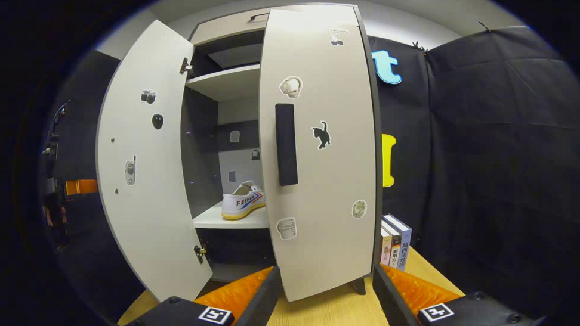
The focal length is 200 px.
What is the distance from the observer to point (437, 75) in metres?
0.773

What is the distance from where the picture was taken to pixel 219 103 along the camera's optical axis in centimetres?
70.2

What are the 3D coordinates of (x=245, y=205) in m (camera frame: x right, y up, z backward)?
(-0.119, -0.122, -0.478)

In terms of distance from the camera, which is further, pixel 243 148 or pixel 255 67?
pixel 243 148

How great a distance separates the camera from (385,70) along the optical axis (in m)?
0.841

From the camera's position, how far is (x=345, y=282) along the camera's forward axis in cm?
39.9

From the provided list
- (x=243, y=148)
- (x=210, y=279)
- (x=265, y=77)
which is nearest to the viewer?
(x=265, y=77)

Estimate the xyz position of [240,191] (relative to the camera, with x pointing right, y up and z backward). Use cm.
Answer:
(-14.4, -9.0, -53.1)

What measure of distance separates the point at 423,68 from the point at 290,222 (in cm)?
128.3

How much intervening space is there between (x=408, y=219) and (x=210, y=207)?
103.1 cm

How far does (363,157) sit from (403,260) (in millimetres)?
442

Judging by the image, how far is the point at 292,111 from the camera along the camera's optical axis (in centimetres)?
31.8

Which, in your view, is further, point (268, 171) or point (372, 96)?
point (372, 96)

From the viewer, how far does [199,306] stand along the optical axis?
0.063 m

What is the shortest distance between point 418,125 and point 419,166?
0.272m

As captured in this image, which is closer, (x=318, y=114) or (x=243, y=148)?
(x=318, y=114)

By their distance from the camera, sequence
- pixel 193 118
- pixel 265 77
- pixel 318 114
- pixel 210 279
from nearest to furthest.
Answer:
1. pixel 265 77
2. pixel 318 114
3. pixel 210 279
4. pixel 193 118

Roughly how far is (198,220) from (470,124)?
3.889ft

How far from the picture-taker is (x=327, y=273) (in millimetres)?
381

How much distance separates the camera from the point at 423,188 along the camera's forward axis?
903 mm

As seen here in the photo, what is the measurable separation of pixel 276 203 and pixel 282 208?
0.057 ft

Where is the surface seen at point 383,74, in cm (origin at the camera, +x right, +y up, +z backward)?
(47.1, 56.6, -83.9)

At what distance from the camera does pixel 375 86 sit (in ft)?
1.275
